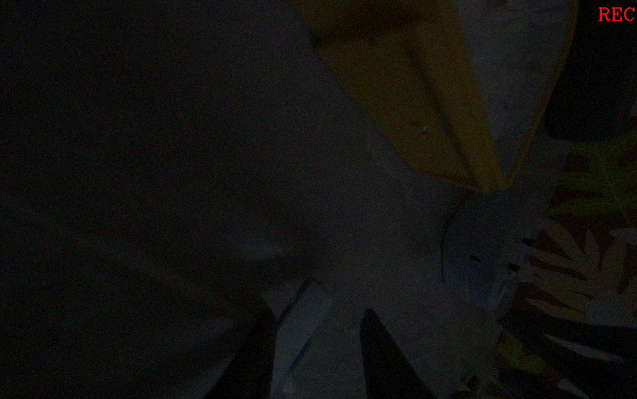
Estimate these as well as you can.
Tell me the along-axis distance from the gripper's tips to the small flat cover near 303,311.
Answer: 0.4 inches
